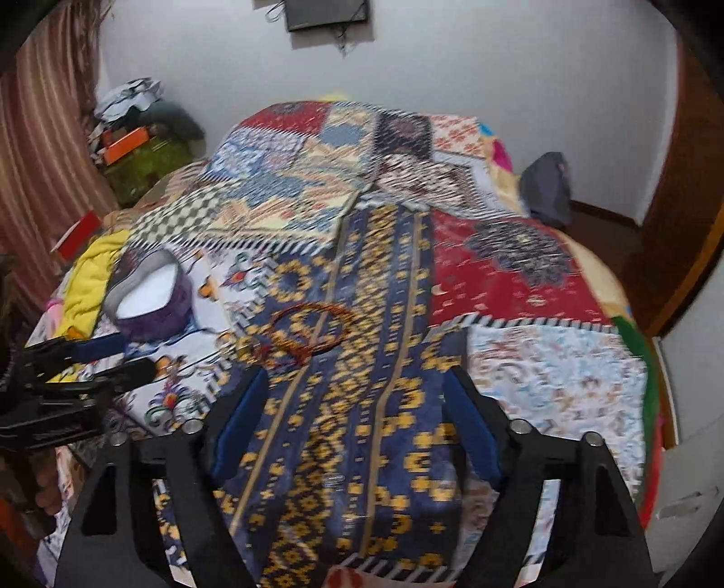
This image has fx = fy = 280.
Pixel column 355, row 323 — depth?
approx. 226 millimetres
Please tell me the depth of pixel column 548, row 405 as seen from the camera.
approx. 113 millimetres
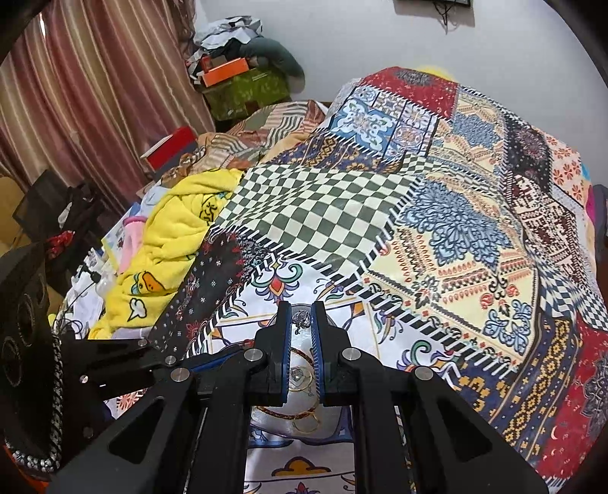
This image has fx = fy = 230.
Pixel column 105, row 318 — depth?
approx. 382 millimetres
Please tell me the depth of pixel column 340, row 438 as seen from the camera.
approx. 130 millimetres
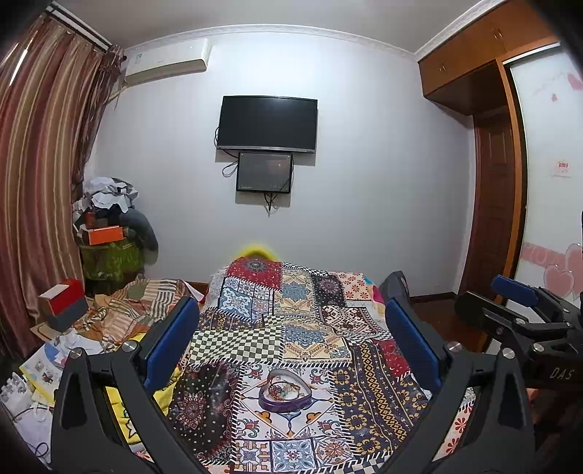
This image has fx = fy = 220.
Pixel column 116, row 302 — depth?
approx. 777 millimetres
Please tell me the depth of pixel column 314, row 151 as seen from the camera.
approx. 1562 millimetres
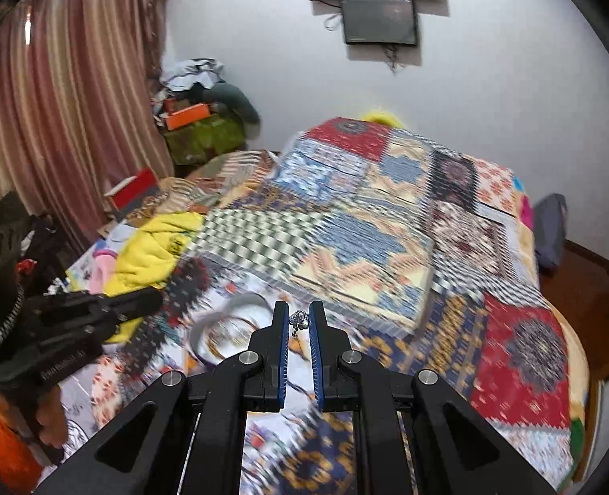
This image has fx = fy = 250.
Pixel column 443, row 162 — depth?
approx. 592 millimetres
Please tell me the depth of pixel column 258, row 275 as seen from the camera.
approx. 329 millimetres
